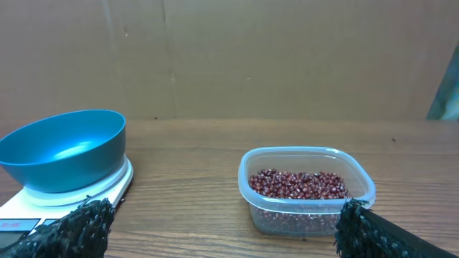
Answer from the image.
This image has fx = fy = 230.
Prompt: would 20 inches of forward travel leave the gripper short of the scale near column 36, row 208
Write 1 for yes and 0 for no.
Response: 0

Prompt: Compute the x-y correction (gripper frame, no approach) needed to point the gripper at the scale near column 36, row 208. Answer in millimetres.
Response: It's 264 millimetres to the left and 161 millimetres down.

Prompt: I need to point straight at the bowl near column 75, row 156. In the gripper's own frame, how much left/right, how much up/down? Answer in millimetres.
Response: To line the gripper up with the bowl near column 75, row 156 in its own frame, it should move 191 millimetres to the left and 82 millimetres down.

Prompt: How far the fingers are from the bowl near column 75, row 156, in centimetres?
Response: 27.2 centimetres from the fingertips.

